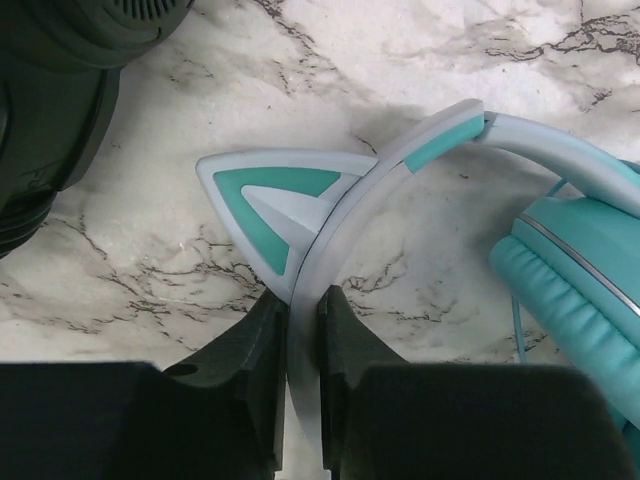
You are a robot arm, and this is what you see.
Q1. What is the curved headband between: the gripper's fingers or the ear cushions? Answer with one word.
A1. Fingers

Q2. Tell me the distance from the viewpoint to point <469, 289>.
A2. about 6.3 inches

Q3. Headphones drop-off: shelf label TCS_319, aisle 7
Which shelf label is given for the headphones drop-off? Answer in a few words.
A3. TCS_319

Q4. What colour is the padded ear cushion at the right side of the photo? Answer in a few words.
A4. Teal or turquoise

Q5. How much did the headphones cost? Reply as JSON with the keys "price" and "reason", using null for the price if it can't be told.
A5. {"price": null, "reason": "The photo does not show what the headphones cost."}

